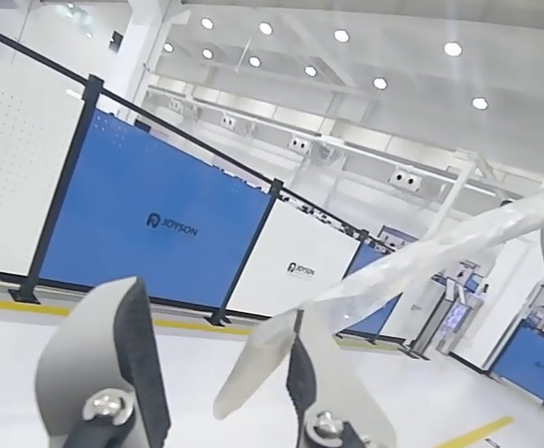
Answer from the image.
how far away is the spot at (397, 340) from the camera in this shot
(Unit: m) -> ~5.72 metres
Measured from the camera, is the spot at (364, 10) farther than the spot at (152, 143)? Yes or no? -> yes
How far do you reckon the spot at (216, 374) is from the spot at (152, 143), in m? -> ~1.34 metres
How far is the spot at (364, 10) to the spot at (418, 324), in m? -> ~5.12 metres
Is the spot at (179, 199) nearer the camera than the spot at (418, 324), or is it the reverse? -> the spot at (179, 199)
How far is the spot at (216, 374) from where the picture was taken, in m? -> ~2.39 metres
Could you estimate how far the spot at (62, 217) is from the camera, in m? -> ~2.16 metres
